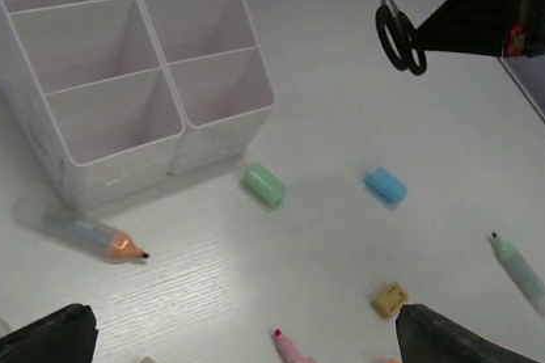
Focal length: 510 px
Input: How far do the arm's fingertips sit from the green eraser at (258, 178)? Use centimetres.
Output: 33.4 centimetres
Input: left or right of the gripper, the orange-tipped marker at (87, 233)?
Output: Left
Input: Given the gripper's current pointing direction, how far ahead of the fingertips is the orange-tipped marker at (87, 233)? Use centimetres.
Output: 18.1 centimetres
Input: Could you tell me how far to the left or right the blue eraser at (381, 181) is from the fingers? Use centimetres.
Output: Right: 12.9 centimetres
Input: Along the gripper's pointing direction, would the blue eraser at (381, 181) lie beyond a 56 centimetres advance? (Y/N)
Output: N
